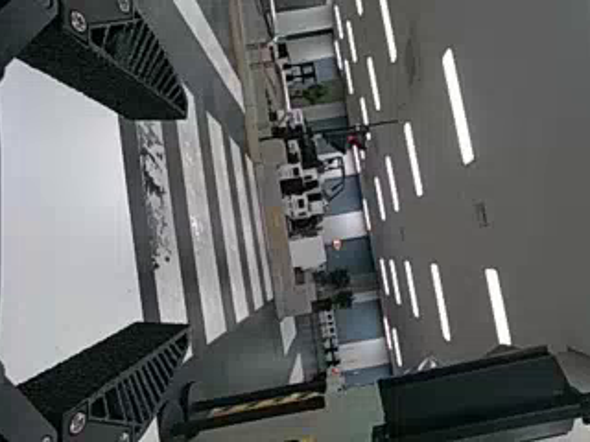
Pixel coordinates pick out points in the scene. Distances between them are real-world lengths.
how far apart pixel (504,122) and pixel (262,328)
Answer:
12.1 feet
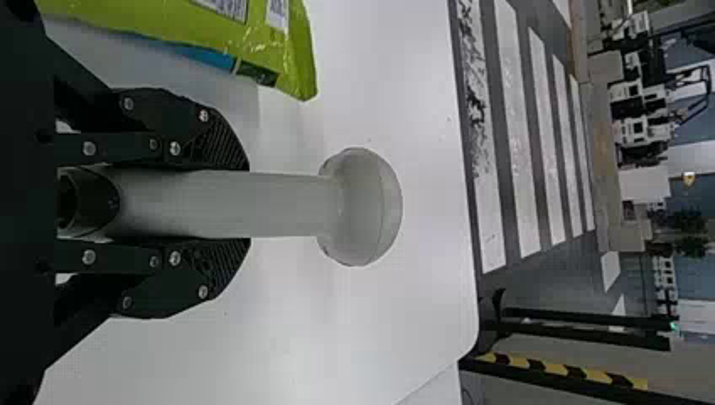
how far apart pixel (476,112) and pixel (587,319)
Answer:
4.8 feet
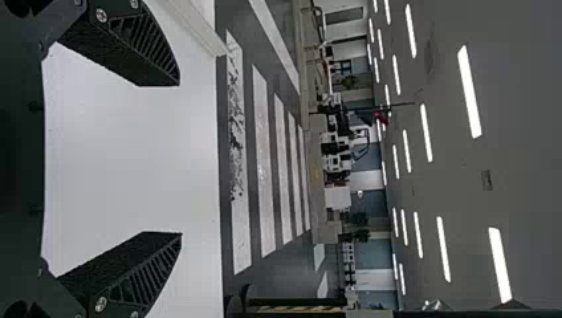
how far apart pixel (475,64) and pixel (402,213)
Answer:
24.1 feet
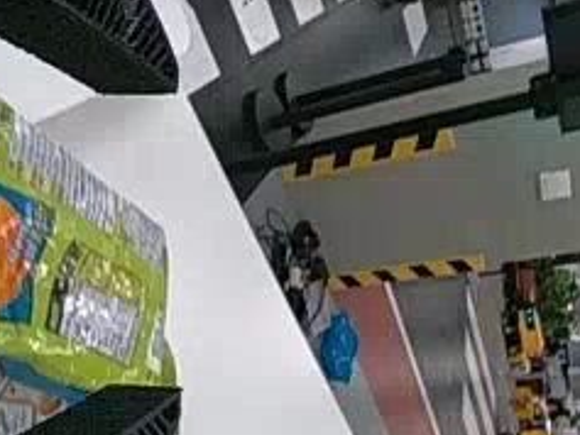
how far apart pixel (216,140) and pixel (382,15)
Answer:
11.5 feet
